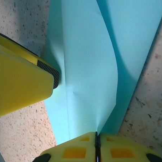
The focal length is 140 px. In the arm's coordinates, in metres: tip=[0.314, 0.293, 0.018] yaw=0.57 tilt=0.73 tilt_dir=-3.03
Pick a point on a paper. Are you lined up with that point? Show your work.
Paper: pixel (88, 64)
Spot straight below the gripper: (106, 133)
Offset right in the picture ≈ -0.010 m
Offset up in the picture ≈ 0.049 m
Picture right, in the arm's axes = (cos(yaw), sin(yaw)) = (cos(0.57), sin(0.57)) = (0.842, 0.540)
Picture up, in the arm's axes = (-sin(yaw), cos(yaw)) = (-0.540, 0.842)
Move = offset right * picture right + offset up * picture up = -0.010 * (0.842, 0.540) + 0.049 * (-0.540, 0.842) = (-0.035, 0.036) m
Goal = tip + move = (0.314, 0.293) + (-0.035, 0.036) = (0.279, 0.329) m
Distance to move = sqrt((-0.035)^2 + 0.036^2) = 0.050 m
Lined up (within 0.02 m)? 0.050 >= 0.02, so no
